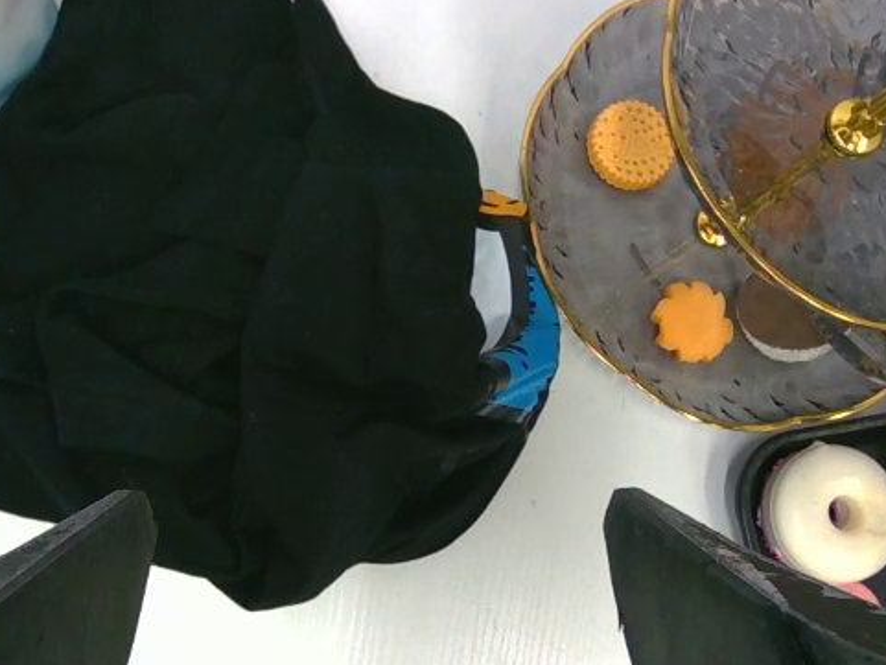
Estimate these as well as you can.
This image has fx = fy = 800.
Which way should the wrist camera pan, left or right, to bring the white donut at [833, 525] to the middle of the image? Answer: right
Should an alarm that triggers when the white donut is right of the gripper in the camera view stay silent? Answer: no
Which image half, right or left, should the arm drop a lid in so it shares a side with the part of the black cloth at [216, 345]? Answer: left
